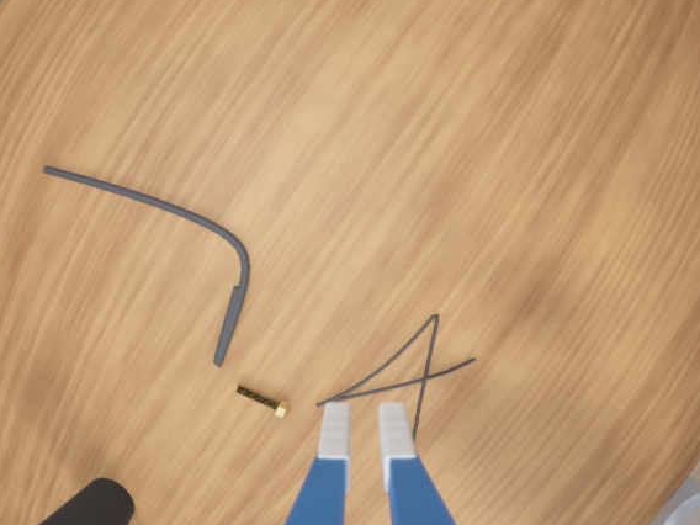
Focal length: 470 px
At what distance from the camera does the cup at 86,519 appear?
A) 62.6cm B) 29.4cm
B
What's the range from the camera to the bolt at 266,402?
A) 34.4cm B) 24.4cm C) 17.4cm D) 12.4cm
A
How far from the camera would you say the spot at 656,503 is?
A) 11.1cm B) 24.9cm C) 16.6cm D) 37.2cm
D
